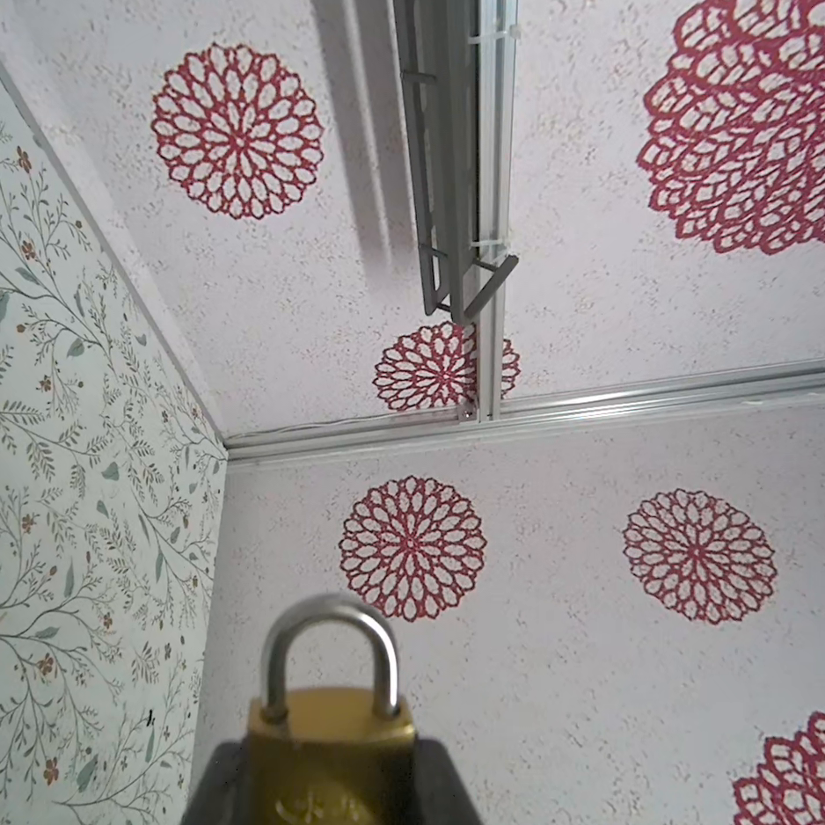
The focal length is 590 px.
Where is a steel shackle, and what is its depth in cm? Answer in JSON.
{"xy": [304, 615], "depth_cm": 8.7}
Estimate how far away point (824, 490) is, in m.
0.730
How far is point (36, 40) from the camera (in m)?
0.524
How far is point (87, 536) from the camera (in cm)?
54.6
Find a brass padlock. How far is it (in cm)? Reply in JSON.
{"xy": [328, 740], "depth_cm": 8.2}
